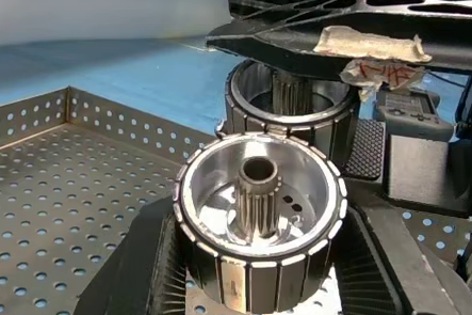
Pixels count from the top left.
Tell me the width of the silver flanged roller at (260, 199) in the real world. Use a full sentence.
The true width of the silver flanged roller at (260, 199) is 3.1 cm.
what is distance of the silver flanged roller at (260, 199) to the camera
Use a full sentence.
The distance between the lens and the silver flanged roller at (260, 199) is 8.0 cm.
